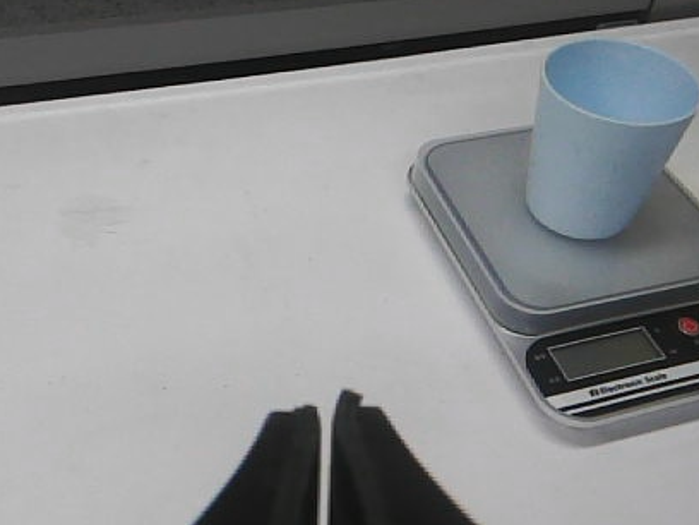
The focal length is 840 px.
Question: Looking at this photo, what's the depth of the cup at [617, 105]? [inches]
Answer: The depth is 17.4 inches.

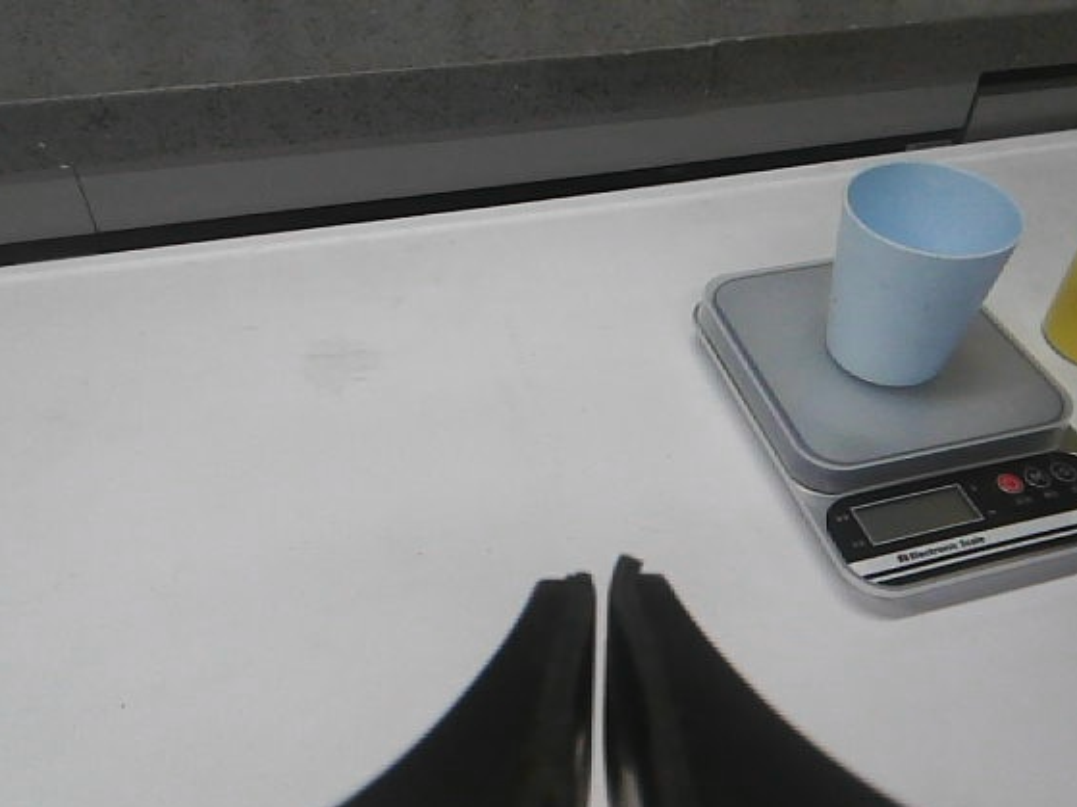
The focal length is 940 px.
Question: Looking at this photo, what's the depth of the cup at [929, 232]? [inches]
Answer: The depth is 17.4 inches.

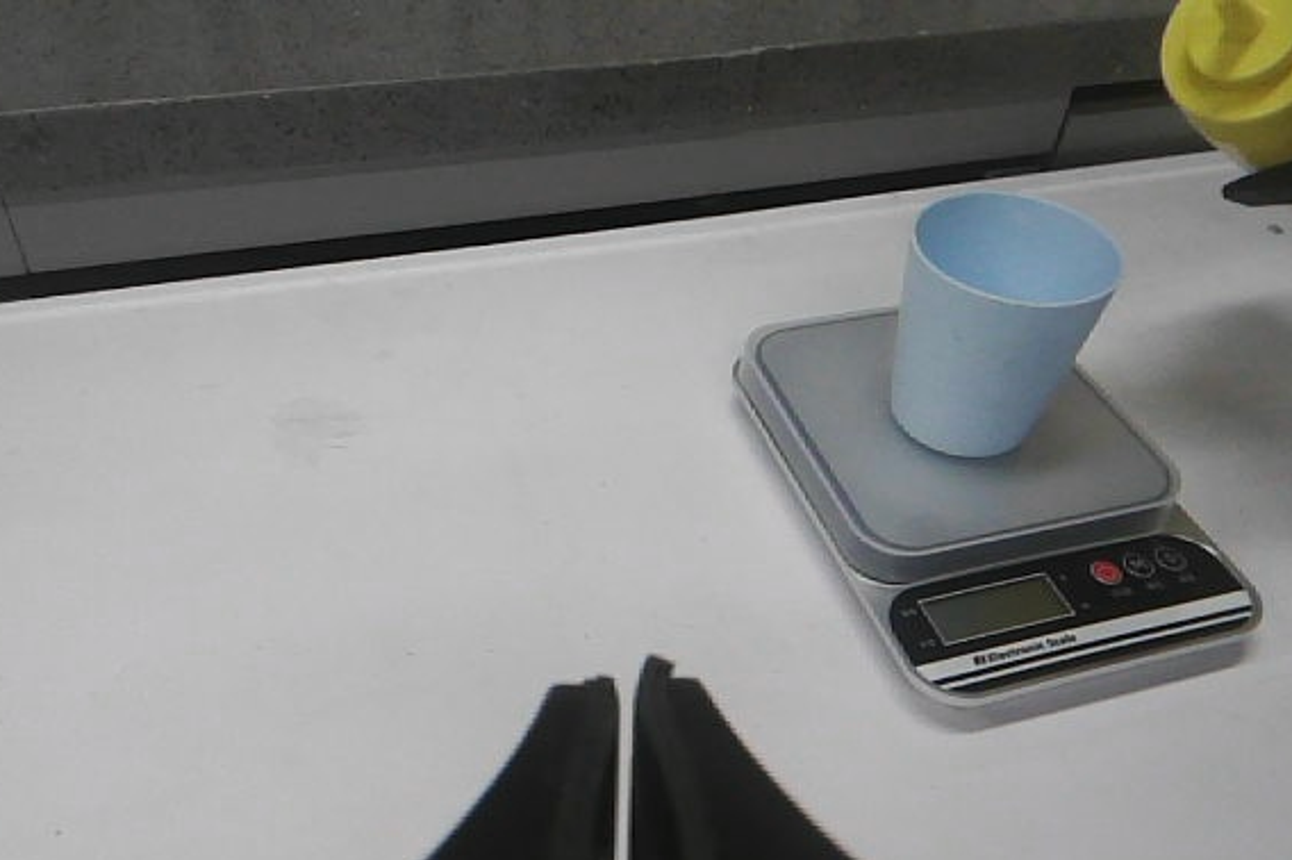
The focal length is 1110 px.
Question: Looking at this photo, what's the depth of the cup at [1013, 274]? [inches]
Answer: The depth is 17.3 inches.

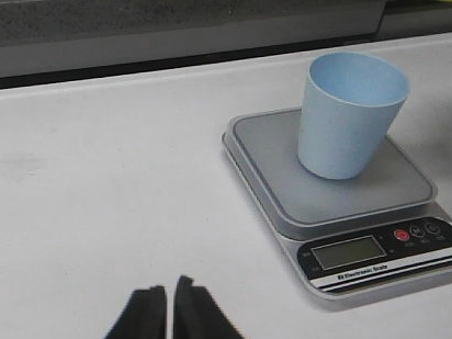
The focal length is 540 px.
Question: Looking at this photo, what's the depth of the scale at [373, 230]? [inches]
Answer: The depth is 16.9 inches.

